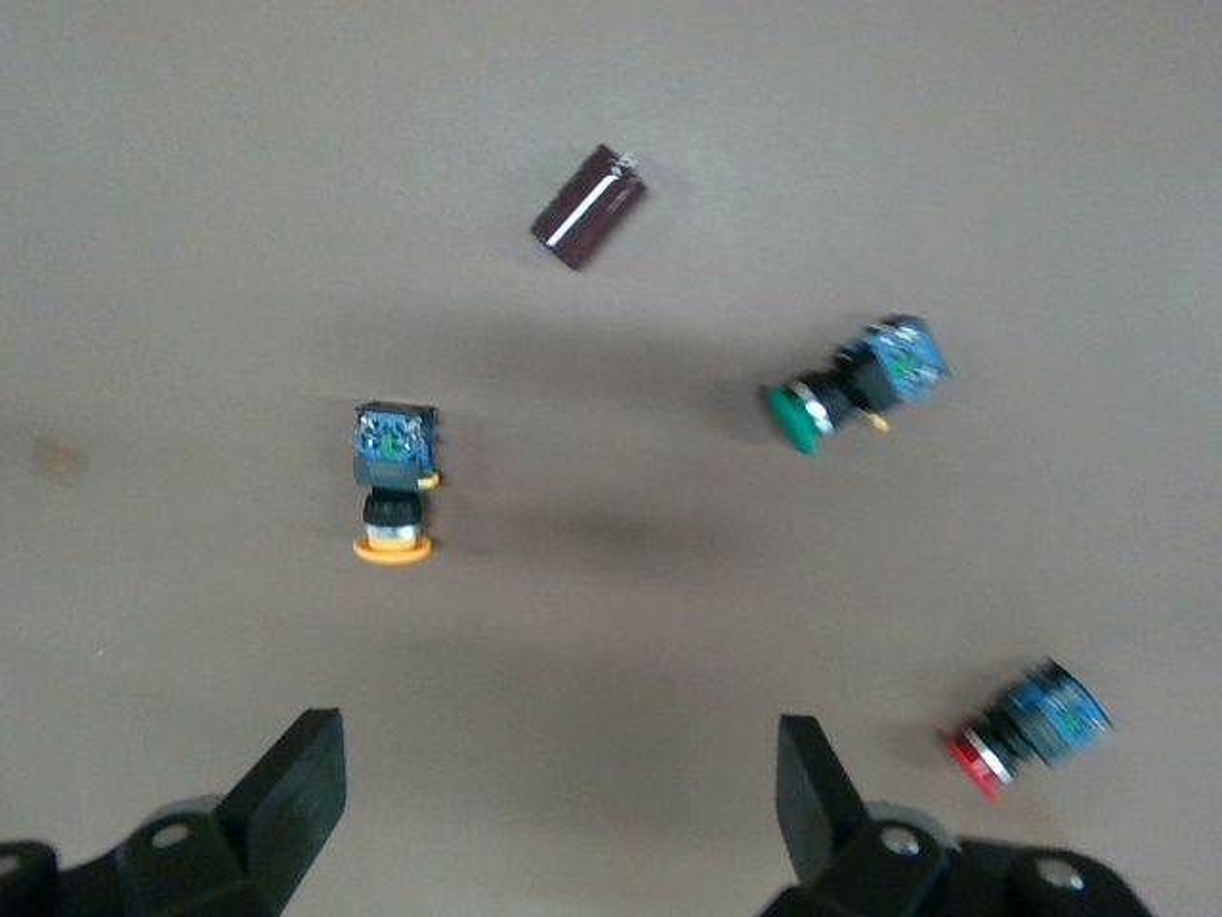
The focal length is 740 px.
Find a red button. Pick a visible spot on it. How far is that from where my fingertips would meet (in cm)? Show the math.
Where the fingertips would meet: pixel (567, 730), depth ≈ 16.4 cm
Red button: pixel (1022, 728), depth ≈ 39.7 cm
Forward = object depth - fingertip depth = 39.7 - 16.4 = 23.3 cm
Right of the fingertips ≈ 23.1 cm
Down from the fingertips ≈ 8.5 cm
Straight-line distance = √(forward² + right² + down²) = √(23.3² + 23.1² + 8.5²) = 33.9 cm
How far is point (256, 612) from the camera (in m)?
0.422
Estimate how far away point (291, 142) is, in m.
0.353
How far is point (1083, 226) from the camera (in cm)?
35.1
